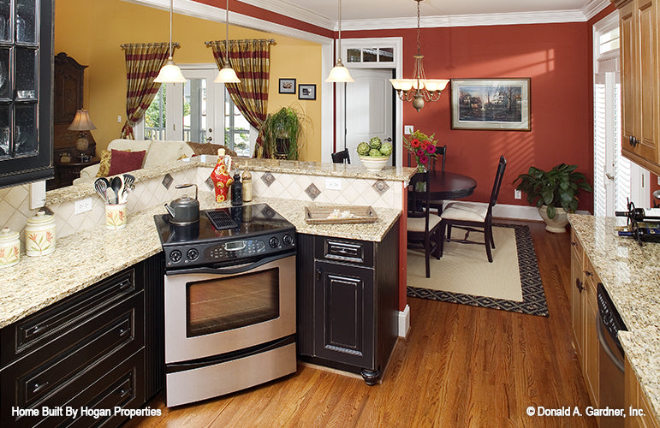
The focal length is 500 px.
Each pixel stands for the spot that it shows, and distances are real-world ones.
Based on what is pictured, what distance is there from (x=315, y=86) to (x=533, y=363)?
18.2 feet

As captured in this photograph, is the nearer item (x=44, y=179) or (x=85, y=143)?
(x=44, y=179)

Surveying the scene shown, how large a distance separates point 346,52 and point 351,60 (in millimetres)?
140

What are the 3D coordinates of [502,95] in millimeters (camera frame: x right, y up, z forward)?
(2304, 1587, 6645)

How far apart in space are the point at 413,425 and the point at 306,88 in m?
6.04

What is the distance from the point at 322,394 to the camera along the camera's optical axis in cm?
266

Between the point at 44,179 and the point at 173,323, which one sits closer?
the point at 44,179

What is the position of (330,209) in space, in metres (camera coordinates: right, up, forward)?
(0.00, 0.03, 3.09)

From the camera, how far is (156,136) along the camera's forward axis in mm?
8867

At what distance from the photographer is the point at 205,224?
107 inches

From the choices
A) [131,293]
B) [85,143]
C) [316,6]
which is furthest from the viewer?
[85,143]

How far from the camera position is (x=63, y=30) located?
8086 millimetres

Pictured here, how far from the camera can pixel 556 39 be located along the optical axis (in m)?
6.35

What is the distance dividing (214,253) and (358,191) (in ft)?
3.95

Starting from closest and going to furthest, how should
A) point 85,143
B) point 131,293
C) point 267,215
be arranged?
1. point 131,293
2. point 267,215
3. point 85,143

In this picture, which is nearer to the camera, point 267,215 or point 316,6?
point 267,215

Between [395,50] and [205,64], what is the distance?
3.24 metres

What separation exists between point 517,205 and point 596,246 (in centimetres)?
458

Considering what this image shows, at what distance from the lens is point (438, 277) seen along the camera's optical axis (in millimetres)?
4516

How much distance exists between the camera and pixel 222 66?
7.95 m

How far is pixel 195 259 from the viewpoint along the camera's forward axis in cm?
239

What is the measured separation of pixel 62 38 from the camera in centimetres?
810

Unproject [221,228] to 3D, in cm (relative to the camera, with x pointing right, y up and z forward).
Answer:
(-57, -8, 262)
